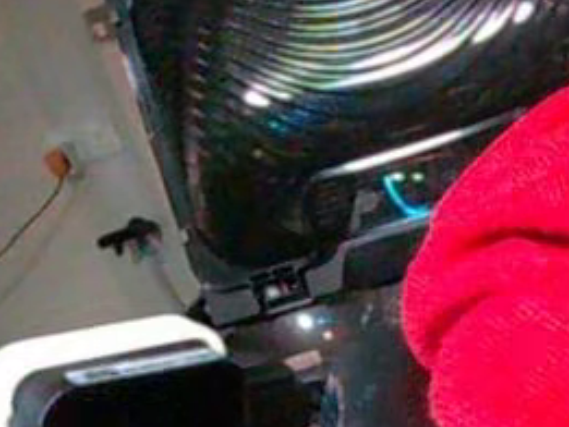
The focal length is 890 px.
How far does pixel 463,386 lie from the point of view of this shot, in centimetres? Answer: The depth is 6.3 centimetres.
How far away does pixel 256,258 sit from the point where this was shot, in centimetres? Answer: Pixel 256,258 sits about 81.2 centimetres away.
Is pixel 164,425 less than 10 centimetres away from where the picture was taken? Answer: No
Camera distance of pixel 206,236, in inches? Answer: Around 32.5 inches.
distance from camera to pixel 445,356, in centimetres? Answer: I'd estimate 6.7 centimetres.
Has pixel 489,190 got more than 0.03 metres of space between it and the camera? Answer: Yes
